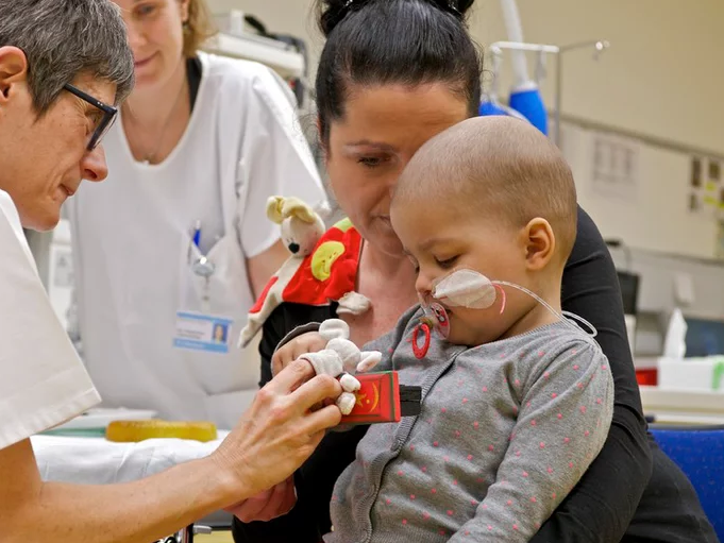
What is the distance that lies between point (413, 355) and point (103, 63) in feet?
1.67

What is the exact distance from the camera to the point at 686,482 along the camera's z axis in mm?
1475

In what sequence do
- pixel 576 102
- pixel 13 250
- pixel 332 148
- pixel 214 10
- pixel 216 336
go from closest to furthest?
pixel 13 250, pixel 332 148, pixel 216 336, pixel 214 10, pixel 576 102

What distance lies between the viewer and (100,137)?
136 centimetres

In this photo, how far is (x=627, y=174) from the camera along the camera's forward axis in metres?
6.31

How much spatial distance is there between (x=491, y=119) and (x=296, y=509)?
1.91 feet

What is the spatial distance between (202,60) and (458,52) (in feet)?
4.17

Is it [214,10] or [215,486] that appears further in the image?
[214,10]

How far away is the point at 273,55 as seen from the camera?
3.71 metres

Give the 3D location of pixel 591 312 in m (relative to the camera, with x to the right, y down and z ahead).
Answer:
(0.28, 0.05, 1.41)

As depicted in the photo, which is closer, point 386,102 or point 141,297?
point 386,102

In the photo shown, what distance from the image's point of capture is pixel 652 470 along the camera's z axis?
1.40 metres

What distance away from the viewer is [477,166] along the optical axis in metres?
1.32

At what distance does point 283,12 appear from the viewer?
15.7 feet

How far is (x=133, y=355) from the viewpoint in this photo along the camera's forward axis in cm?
264

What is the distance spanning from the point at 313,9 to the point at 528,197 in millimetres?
596

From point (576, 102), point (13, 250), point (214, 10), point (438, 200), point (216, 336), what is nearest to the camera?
point (13, 250)

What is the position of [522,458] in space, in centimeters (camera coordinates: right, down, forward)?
(17, 19, 120)

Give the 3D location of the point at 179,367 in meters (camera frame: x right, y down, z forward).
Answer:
(-0.41, 0.22, 2.59)

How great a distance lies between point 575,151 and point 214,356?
3.74m

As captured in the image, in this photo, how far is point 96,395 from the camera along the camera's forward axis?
1.15 m

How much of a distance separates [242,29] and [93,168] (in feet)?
7.95

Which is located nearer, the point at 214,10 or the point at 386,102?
the point at 386,102
